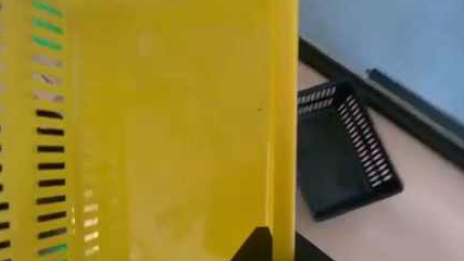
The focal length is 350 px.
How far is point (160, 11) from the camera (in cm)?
18.3
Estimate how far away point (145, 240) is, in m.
0.190
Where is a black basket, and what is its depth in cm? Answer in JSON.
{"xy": [347, 175], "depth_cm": 45.5}
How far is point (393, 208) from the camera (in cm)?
45.3
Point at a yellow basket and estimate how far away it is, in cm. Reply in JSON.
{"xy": [103, 94], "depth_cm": 19.2}
